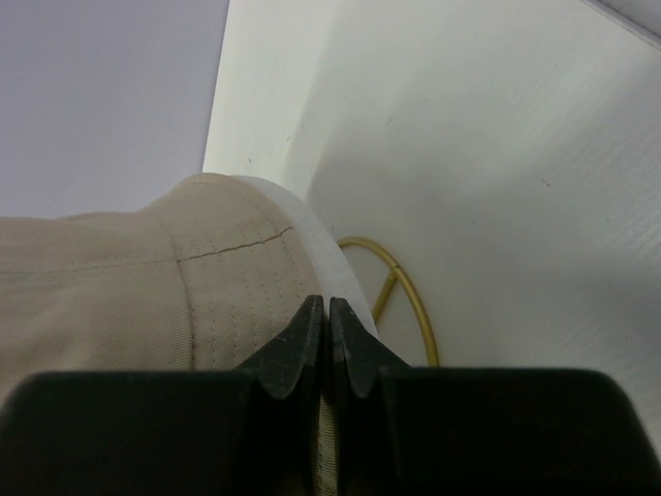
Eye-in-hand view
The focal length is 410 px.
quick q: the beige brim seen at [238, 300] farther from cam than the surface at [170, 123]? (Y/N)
N
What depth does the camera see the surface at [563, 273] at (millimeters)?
about 144mm
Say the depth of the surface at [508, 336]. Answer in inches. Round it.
about 7in
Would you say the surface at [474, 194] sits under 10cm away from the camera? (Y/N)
N
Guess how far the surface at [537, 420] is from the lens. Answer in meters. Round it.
about 0.03m
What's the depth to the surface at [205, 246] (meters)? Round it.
about 0.17m
